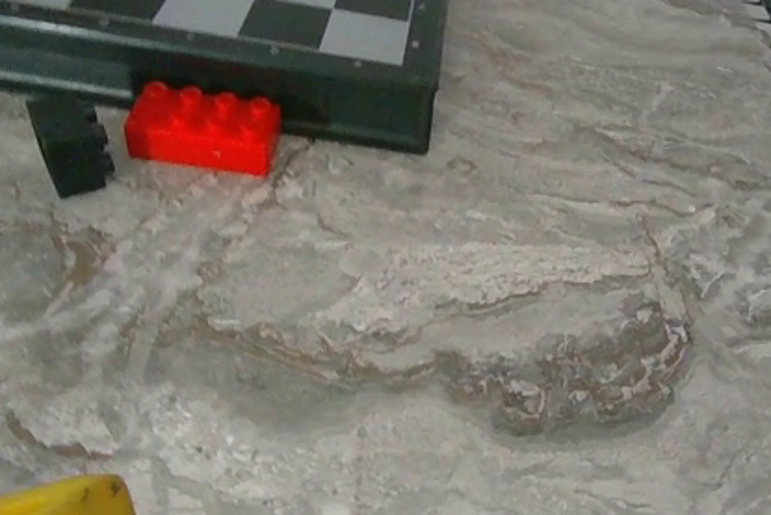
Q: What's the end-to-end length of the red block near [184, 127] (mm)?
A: 66 mm
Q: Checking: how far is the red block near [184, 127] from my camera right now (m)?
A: 0.328 m
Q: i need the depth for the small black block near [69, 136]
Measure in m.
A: 0.295 m
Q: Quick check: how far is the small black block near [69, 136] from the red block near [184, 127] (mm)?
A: 48 mm
